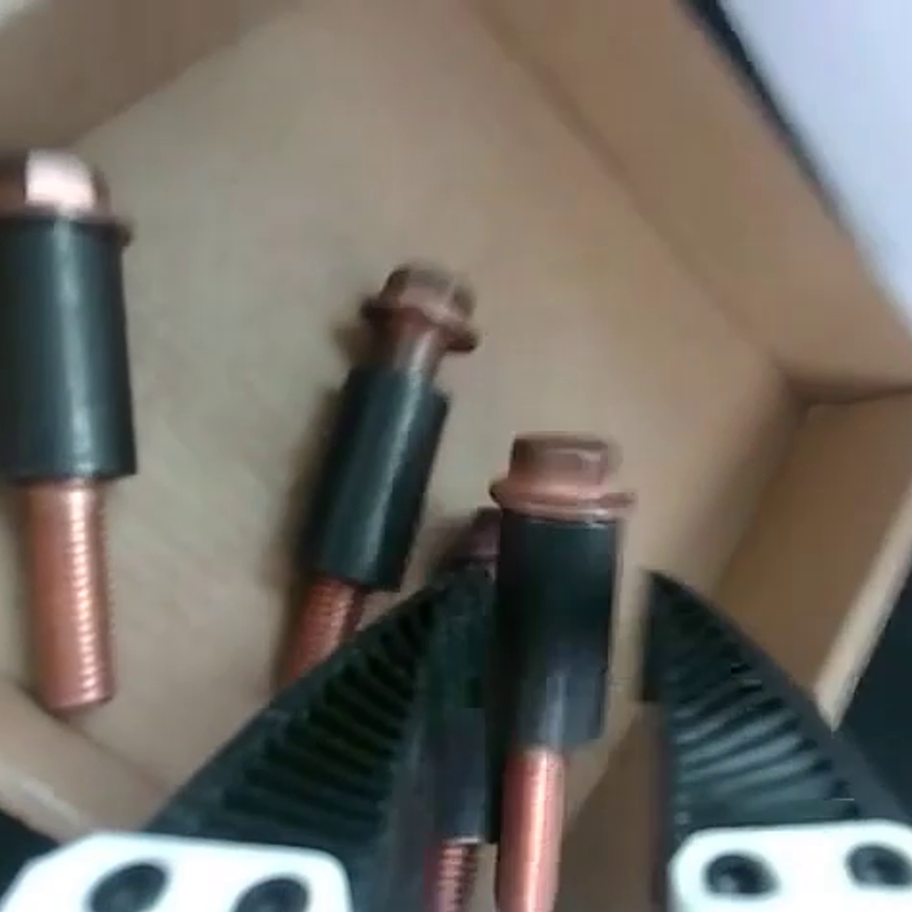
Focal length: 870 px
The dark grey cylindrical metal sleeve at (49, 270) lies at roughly 5 inches from the camera.
